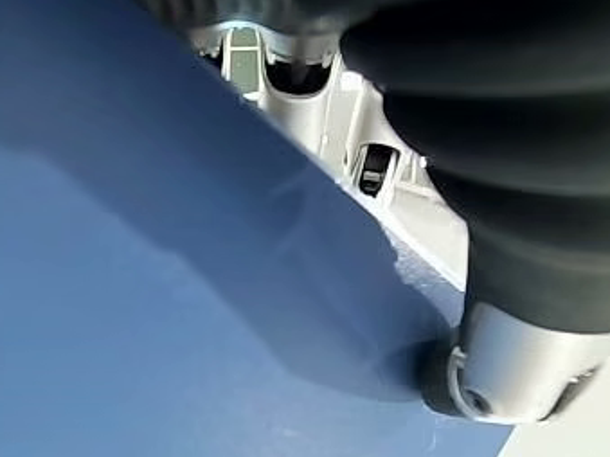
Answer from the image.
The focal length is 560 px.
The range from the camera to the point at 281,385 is 104mm.
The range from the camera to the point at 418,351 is 116mm.
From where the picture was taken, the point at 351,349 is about 111mm away.
